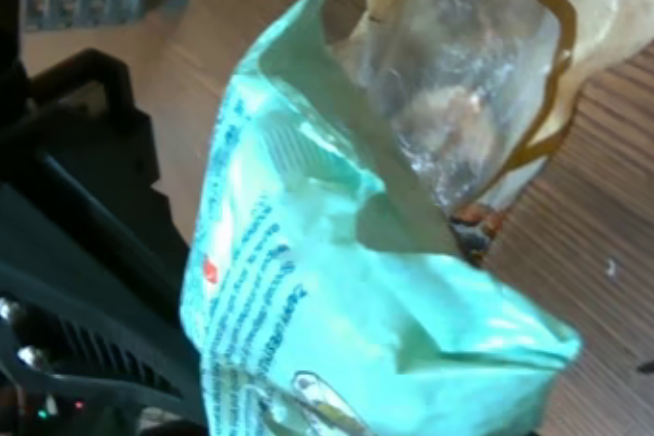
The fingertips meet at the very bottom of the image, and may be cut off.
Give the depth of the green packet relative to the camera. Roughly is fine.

Approx. 3 inches

